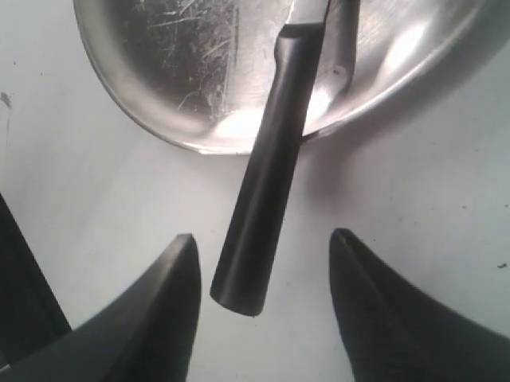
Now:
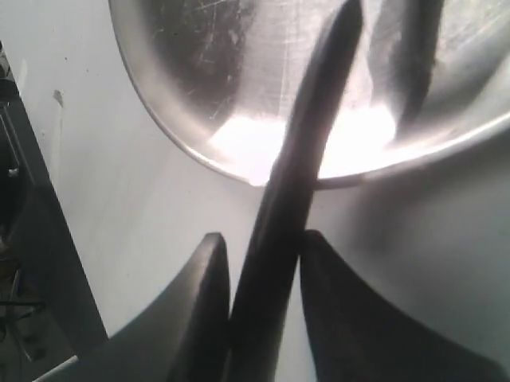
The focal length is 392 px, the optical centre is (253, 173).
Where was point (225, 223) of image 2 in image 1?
[187, 194]
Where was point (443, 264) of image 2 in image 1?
[348, 198]
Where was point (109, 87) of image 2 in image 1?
[66, 88]
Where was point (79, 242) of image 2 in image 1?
[29, 234]
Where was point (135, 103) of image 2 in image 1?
[95, 101]
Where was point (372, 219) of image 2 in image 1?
[302, 175]
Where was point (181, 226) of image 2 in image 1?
[144, 203]
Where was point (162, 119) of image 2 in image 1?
[132, 111]
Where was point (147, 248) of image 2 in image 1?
[109, 228]
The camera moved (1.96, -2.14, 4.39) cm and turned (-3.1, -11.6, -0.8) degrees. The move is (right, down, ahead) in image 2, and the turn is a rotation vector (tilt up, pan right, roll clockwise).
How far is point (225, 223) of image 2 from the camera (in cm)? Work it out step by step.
In image 1: (187, 194)
Lens distortion: small
Corrected for the turn = (187, 194) rotated by (3.1, 11.6, 0.8) degrees = (267, 172)
Shift in y = 172 - 223 = -51 px
Pixels from centre = 172 - 173 = -1 px
Depth = (focal length * move down - pixels from centre * move ahead) / shift = (392 * (-2.14) - (-1) * 4.39) / (-51) = (-838.88 - (-4.39)) / (-51) = -834.49 / (-51) = 16.4 cm
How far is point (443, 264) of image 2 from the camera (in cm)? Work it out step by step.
In image 1: (348, 198)
Lens distortion: small
Corrected for the turn = (348, 198) rotated by (3.1, 11.6, 0.8) degrees = (437, 180)
Shift in y = 180 - 264 = -84 px
Pixels from centre = 180 - 173 = 7 px
Depth = (focal length * move down - pixels from centre * move ahead) / shift = (392 * (-2.14) - 7 * 4.39) / (-84) = (-838.88 - 30.73) / (-84) = -869.61 / (-84) = 10.4 cm
